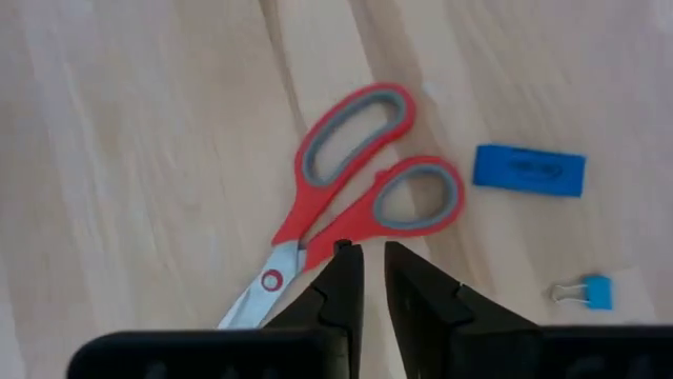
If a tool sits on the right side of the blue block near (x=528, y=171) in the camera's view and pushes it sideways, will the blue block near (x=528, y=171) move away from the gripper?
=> no
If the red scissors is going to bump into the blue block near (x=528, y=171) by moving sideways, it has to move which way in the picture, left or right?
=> right
